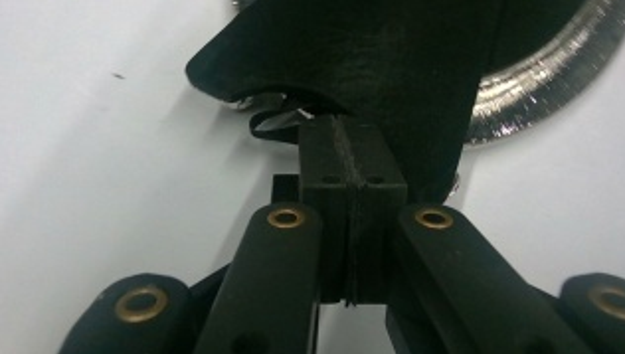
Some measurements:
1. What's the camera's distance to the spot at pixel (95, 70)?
Somewhere near 12.1 centimetres.
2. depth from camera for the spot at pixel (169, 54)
Somewhere near 12.4 centimetres.
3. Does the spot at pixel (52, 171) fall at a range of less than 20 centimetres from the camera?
Yes.
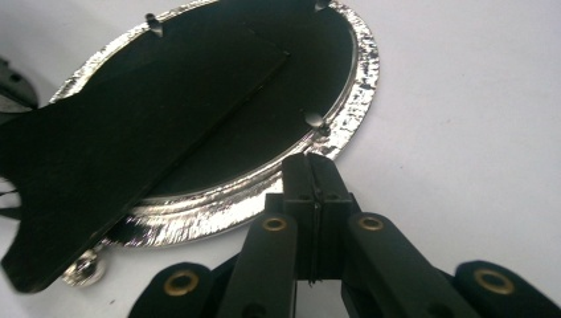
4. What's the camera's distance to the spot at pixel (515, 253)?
Somewhere near 10.5 centimetres.
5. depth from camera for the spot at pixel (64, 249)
Somewhere near 8.5 centimetres.
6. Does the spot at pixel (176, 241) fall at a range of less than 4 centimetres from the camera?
No.
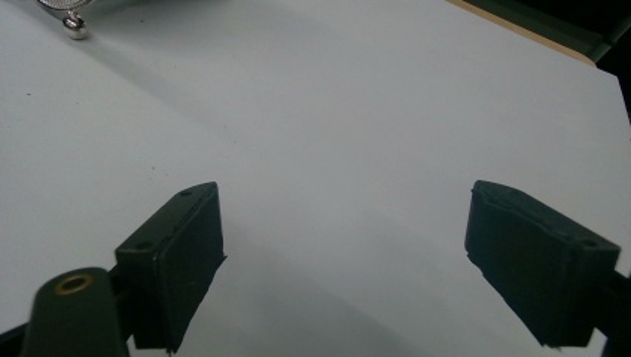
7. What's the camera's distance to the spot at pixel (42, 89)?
Somewhere near 15.7 centimetres.
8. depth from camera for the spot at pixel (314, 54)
Somewhere near 23.6 centimetres.
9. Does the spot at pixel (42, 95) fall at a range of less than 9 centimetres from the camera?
No.
